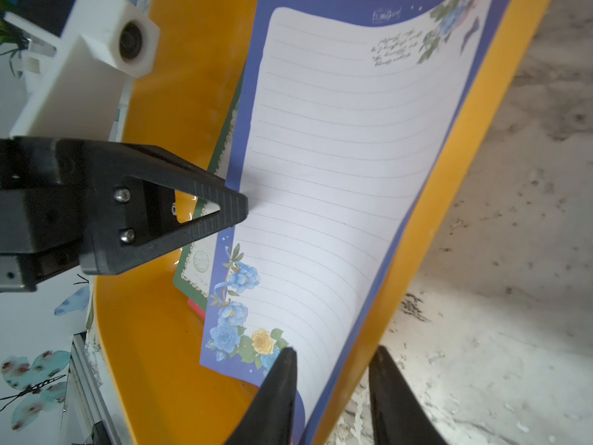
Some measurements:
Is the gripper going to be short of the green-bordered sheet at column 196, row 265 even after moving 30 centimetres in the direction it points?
Nope.
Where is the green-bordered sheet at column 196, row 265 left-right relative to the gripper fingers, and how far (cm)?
Left by 12.4 centimetres.
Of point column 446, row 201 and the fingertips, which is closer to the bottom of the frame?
The fingertips.
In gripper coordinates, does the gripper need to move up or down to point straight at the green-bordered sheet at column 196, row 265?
Down.
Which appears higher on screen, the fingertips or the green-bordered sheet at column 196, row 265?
The green-bordered sheet at column 196, row 265.
